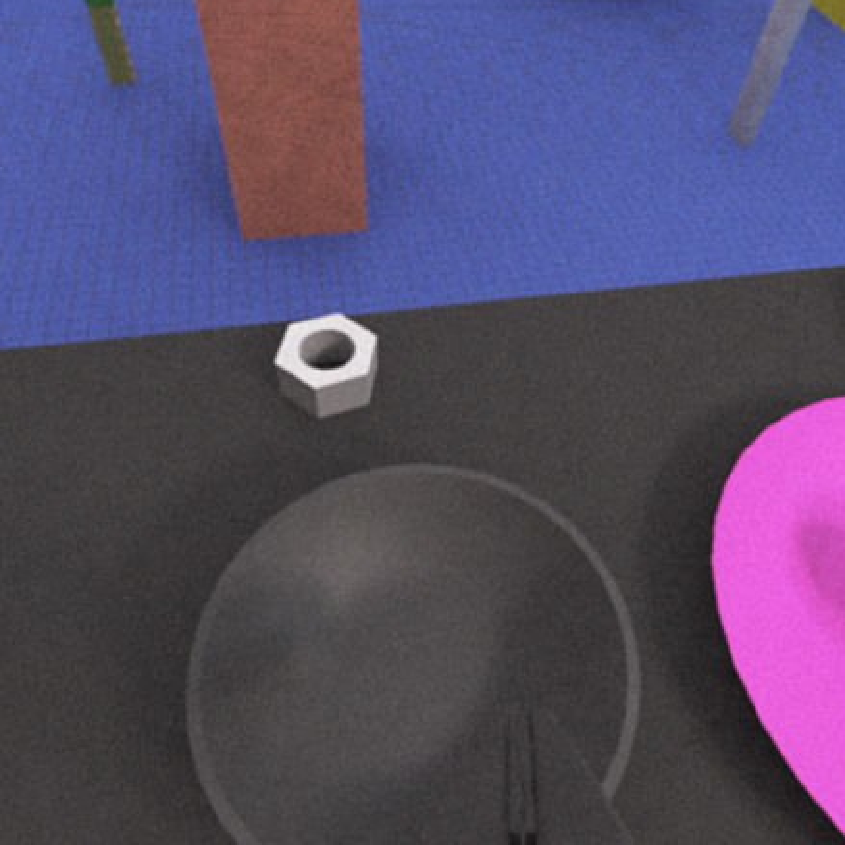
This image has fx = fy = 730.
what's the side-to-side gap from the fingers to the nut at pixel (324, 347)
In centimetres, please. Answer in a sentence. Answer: Measured sideways from the fingers, the position of the nut at pixel (324, 347) is 7.1 cm to the left.
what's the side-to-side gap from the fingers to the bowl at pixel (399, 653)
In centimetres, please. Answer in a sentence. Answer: Measured sideways from the fingers, the position of the bowl at pixel (399, 653) is 3.3 cm to the left.
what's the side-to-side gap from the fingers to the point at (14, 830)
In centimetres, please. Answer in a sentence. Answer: Measured sideways from the fingers, the position of the point at (14, 830) is 11.9 cm to the left.
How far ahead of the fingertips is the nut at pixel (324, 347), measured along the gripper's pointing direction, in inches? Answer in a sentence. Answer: Along the gripper's pointing direction, the nut at pixel (324, 347) lies ahead of the fingertips by 4.9 in.
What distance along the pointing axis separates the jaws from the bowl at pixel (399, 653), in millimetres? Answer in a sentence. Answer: Moving straight along its axis, the tool tip reaches the level of the bowl at pixel (399, 653) after 55 mm.
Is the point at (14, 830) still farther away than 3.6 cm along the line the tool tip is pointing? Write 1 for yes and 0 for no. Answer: 0
